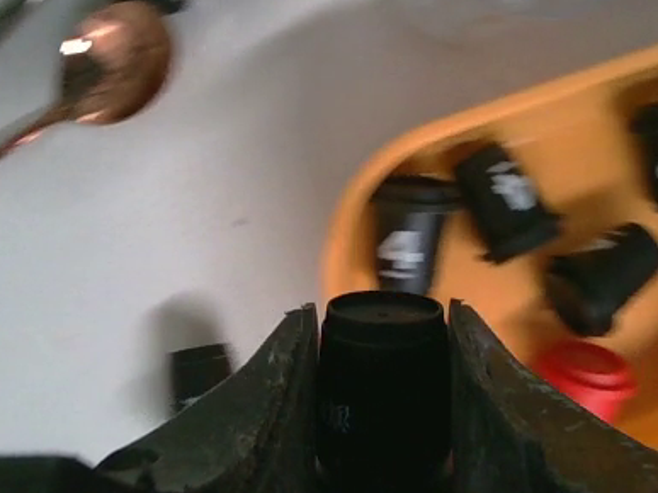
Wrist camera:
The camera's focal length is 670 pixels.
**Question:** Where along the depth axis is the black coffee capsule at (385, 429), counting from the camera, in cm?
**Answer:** It's roughly 12.8 cm from the lens.

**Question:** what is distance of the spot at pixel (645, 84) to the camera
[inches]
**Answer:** Around 10.4 in.

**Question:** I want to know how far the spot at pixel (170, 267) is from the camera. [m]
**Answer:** 0.263 m or so.

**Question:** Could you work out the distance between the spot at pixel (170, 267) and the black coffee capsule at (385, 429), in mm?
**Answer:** I get 155 mm.

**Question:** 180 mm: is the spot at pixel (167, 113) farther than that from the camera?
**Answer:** yes

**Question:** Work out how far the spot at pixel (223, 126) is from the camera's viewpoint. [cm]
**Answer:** I'd say 26.0 cm.

